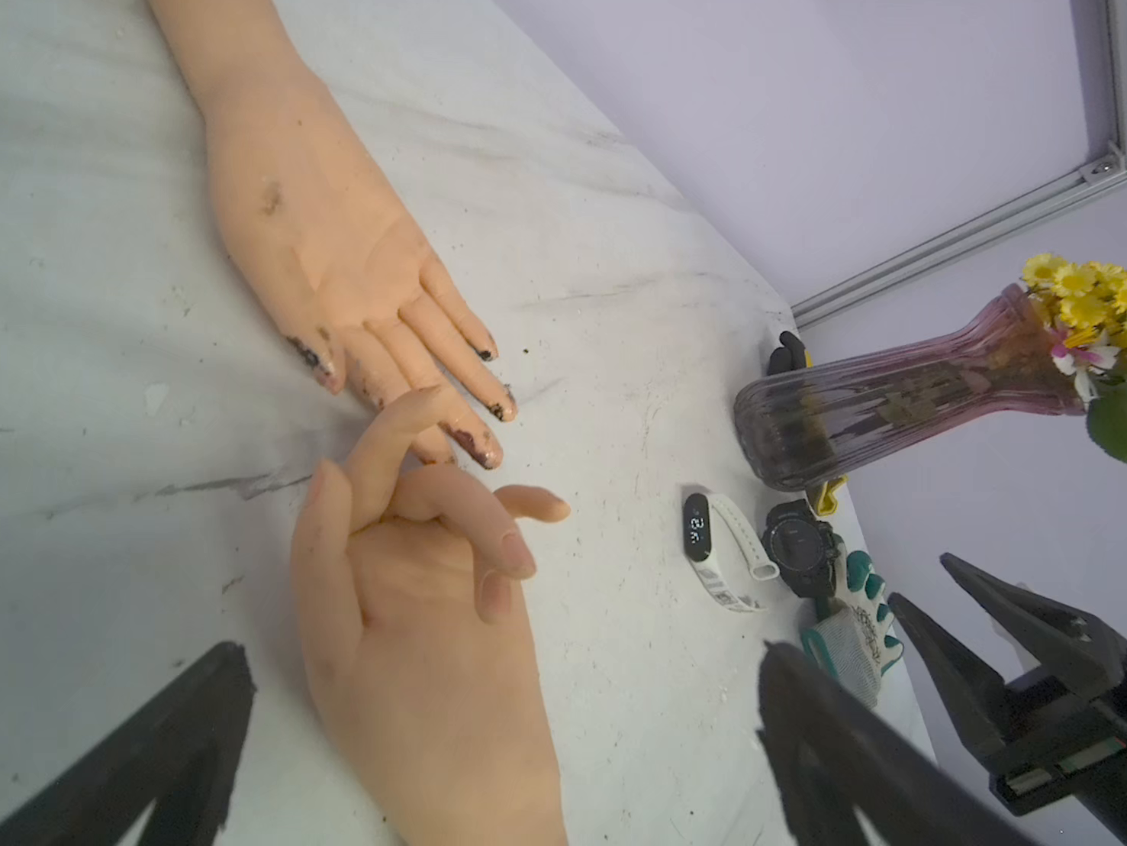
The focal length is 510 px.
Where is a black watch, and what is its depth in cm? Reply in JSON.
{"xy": [798, 538], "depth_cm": 41.7}
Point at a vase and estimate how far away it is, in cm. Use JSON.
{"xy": [823, 418], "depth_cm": 45.2}
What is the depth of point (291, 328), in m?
0.175
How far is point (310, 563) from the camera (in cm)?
14.4
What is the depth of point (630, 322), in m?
0.416
